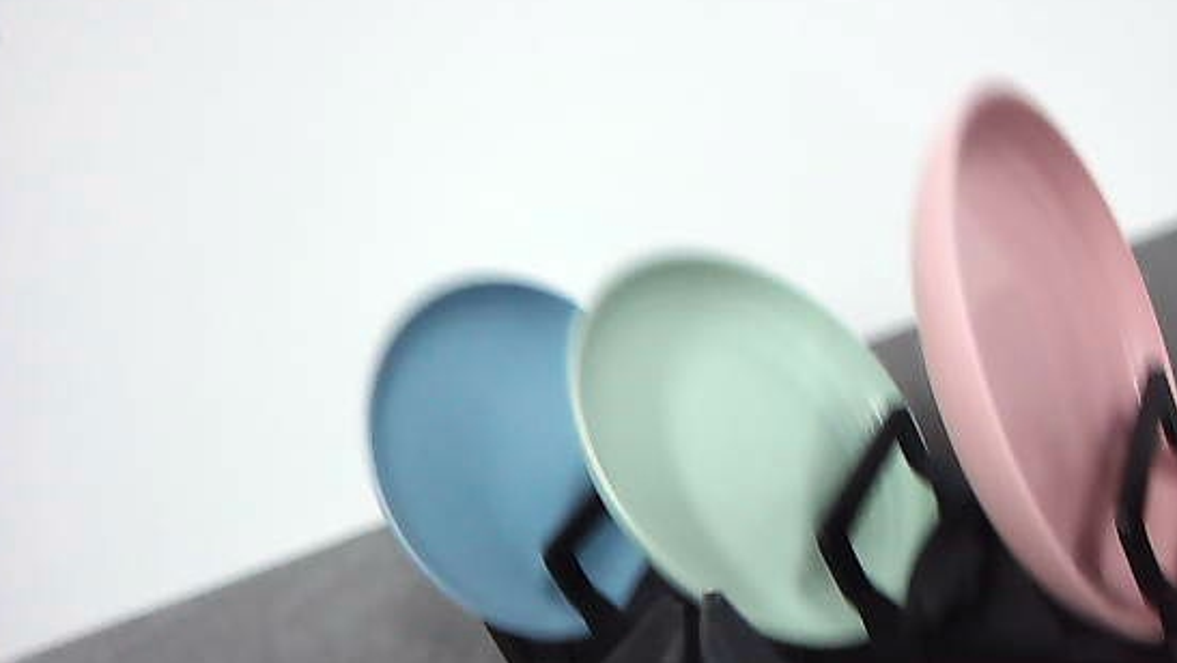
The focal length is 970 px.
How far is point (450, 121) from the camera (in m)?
0.73
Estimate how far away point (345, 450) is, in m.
0.85
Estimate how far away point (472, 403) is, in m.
0.54
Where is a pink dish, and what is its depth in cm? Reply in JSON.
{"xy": [1036, 358], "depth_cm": 39.1}
